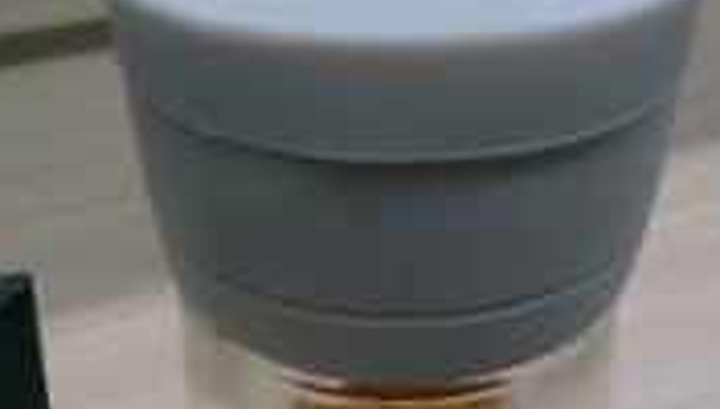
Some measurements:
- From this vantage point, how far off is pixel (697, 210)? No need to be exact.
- about 28 cm
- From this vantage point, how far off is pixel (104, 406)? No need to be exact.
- about 21 cm
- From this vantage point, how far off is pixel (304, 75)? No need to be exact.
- about 7 cm
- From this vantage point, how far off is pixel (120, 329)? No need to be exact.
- about 23 cm
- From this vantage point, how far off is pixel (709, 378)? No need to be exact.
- about 21 cm
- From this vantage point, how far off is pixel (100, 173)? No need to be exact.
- about 30 cm
